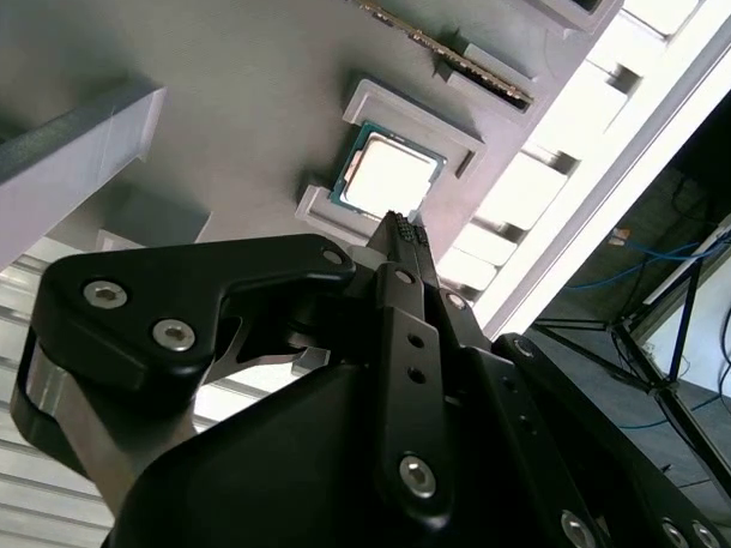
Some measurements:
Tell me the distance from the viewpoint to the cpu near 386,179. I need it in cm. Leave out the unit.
19.5

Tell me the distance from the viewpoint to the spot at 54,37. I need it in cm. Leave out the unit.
17.7

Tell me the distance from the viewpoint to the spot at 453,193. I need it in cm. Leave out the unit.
21.2

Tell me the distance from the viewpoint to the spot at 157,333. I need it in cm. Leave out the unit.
7.2

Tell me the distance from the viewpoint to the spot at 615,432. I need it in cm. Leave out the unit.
10.0

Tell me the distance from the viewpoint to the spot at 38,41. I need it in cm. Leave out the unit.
17.8

